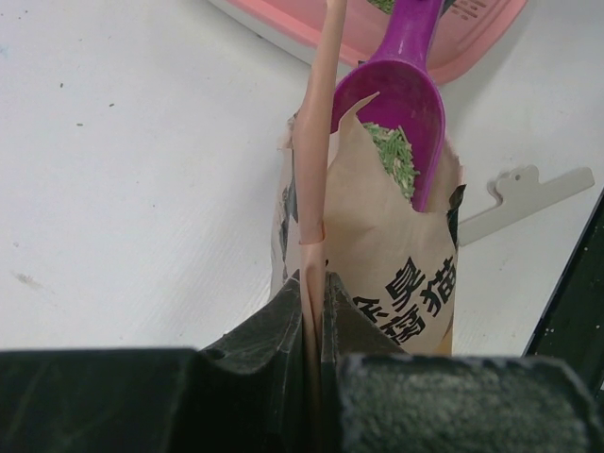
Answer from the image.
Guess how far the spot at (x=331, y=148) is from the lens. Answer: Approx. 14.7 centimetres.
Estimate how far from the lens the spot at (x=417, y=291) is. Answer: Approx. 18.5 centimetres.
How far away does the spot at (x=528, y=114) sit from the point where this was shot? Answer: Approx. 40.2 centimetres.
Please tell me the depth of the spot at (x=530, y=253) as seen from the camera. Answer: Approx. 36.7 centimetres.
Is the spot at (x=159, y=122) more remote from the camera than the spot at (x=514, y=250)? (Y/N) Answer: Y.
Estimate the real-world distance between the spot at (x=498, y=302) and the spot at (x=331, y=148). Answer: Approx. 28.7 centimetres.
